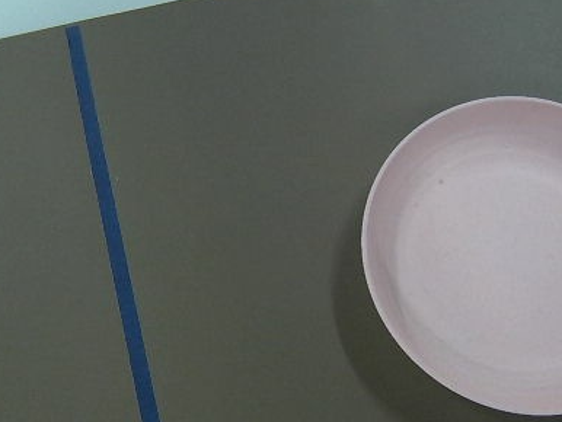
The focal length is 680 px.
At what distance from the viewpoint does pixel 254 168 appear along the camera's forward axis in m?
0.450

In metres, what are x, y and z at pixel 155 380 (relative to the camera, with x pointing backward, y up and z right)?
(-0.405, -0.102, -0.076)

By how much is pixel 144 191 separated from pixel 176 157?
1.21 inches

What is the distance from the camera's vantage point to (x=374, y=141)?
0.455m

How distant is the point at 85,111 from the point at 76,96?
0.041 feet

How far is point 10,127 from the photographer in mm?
462

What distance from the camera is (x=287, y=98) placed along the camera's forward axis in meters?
0.467

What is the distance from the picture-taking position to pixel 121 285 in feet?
1.393

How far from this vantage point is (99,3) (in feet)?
1.700

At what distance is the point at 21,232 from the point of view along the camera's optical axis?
1.435 ft

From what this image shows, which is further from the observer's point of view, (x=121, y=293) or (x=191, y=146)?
(x=191, y=146)

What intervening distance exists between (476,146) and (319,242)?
122 mm

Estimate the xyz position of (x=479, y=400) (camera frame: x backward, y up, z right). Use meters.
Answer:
(-0.375, -0.108, 0.113)

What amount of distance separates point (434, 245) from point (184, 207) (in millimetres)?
163

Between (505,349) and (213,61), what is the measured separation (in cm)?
27.2

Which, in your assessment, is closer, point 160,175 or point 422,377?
point 422,377

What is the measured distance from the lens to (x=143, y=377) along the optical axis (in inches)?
15.96

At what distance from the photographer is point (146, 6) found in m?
0.517

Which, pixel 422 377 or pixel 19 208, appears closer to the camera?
pixel 422 377

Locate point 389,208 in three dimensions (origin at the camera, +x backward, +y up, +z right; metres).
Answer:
(-0.426, 0.001, 0.069)

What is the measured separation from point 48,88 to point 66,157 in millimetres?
54
